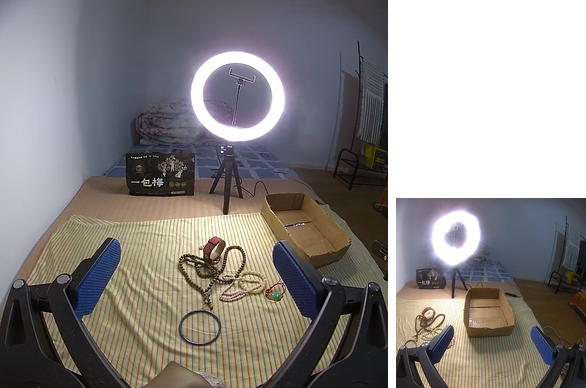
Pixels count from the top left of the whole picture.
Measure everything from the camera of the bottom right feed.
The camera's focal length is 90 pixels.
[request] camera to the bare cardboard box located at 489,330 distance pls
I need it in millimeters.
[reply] 273 mm
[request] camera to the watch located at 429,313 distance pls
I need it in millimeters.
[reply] 366 mm
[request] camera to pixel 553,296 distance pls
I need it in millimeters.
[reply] 1420 mm
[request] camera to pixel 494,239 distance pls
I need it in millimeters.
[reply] 1541 mm
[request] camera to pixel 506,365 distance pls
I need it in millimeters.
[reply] 213 mm
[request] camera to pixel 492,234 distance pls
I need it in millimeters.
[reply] 1484 mm
